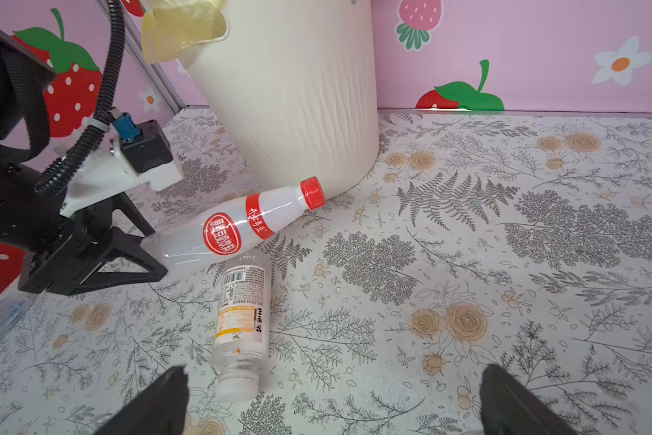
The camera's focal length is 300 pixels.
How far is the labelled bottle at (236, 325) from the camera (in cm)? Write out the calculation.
True span ≈ 5.4 cm
Edges: (216, 323), (268, 329)
Span in the image = √((268 - 216)² + (329 - 323)²) = 52 px
Distance from the camera = focal length × true span / span in the image = 300 × 5.4 / 52 = 31.2 cm
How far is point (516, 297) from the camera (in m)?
0.317
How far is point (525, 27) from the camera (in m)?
0.430
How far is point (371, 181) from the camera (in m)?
0.469
